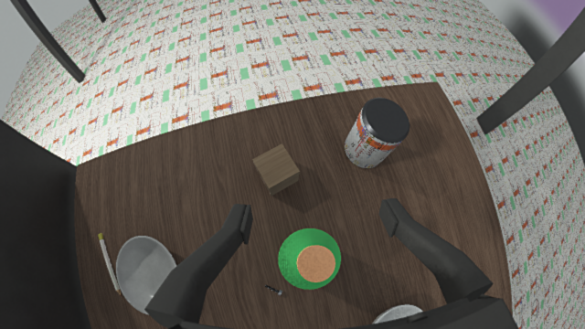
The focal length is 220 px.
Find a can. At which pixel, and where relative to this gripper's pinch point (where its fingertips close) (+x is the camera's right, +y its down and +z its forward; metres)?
[376, 132], offset (0.096, -0.062, 0.171)

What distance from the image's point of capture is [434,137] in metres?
0.40

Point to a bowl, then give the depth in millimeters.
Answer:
[143,270], 292 millimeters

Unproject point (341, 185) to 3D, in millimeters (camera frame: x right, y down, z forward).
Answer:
(81, 35, 359)

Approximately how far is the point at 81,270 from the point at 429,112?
83.4cm

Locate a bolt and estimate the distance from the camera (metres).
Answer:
(274, 290), 0.294 metres

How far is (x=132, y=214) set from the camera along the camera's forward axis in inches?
12.94

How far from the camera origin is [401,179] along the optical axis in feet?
1.20

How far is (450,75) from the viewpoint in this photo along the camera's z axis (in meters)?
1.38

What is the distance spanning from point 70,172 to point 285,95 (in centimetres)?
109.0

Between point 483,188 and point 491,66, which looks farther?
point 491,66

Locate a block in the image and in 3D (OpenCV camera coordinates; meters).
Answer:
[276, 169], at (-0.023, 0.007, 0.313)

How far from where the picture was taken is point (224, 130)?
0.39 meters

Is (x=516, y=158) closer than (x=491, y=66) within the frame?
Yes

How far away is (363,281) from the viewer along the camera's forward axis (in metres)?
0.30

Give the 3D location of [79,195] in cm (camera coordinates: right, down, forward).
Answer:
(-48.2, 6.9, 33.2)

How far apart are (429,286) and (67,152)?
7.026ft

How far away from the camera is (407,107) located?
420 millimetres

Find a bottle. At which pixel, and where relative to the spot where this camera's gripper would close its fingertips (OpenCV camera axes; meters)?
(310, 259), offset (0.002, 0.053, 0.062)

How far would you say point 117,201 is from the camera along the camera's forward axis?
335mm

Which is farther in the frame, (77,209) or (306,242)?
(77,209)

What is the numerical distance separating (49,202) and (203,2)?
2.19 m

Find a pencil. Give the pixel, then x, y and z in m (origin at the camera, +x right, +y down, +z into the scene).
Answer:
(109,264), at (-0.342, 0.187, 0.284)
